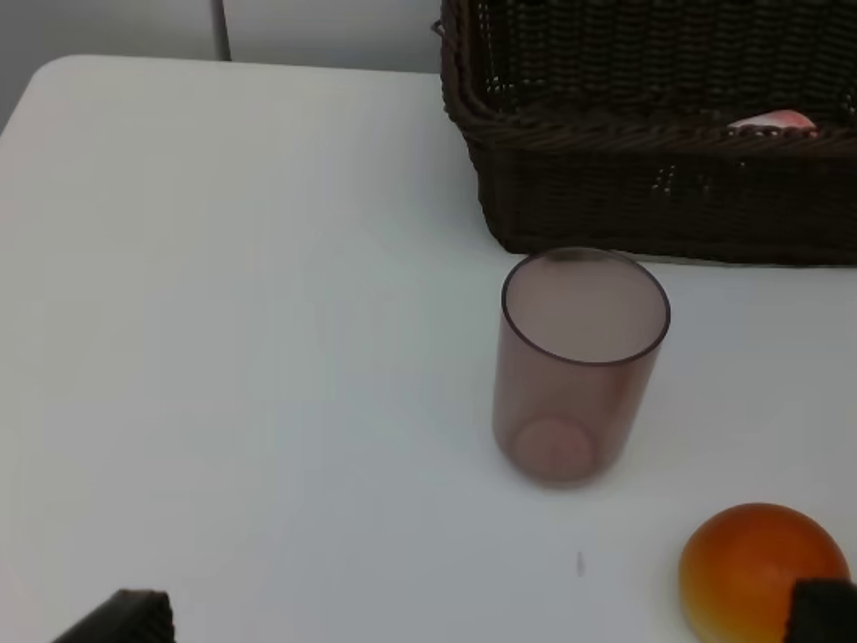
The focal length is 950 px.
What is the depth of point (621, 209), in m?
0.516
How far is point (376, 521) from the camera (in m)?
0.442
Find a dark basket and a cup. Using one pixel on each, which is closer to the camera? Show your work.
Dark basket: pixel (593, 108), depth ≈ 65.0 cm
Cup: pixel (586, 314), depth ≈ 43.5 cm
Compare the depths: 43.5 < 65.0
Answer: cup
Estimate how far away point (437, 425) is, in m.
0.480
